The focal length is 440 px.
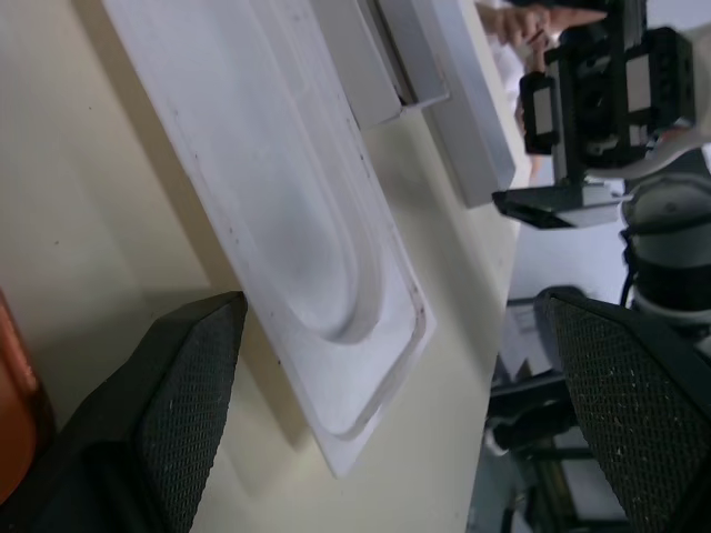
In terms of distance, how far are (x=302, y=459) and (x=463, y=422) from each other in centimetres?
12.1

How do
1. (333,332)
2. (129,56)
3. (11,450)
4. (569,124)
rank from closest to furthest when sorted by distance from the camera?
(11,450) → (129,56) → (333,332) → (569,124)

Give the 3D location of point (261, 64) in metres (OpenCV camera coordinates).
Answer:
(-0.030, -0.065, 0.138)

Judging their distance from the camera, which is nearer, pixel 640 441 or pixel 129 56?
pixel 640 441

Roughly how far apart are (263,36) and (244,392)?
0.11 metres

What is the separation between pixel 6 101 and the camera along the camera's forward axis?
74 mm

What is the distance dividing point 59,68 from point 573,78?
0.19m

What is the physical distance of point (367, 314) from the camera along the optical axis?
150mm

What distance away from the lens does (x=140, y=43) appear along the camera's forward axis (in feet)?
0.32

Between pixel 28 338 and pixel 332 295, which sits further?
pixel 332 295

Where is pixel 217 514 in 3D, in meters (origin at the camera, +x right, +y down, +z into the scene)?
(-0.028, 0.049, 0.086)

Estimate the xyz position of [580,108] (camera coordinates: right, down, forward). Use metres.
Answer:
(0.097, -0.070, 0.187)

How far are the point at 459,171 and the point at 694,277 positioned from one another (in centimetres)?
16.2

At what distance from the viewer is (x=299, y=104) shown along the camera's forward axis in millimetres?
150

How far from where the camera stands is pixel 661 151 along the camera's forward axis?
0.621 ft

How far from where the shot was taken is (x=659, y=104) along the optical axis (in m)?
0.16

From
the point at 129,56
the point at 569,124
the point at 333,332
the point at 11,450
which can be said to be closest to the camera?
the point at 11,450

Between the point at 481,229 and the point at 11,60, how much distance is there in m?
0.30

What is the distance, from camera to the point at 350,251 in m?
0.15

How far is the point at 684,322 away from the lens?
28.4cm

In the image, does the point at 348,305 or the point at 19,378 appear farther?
the point at 348,305

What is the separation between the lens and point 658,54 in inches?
6.37
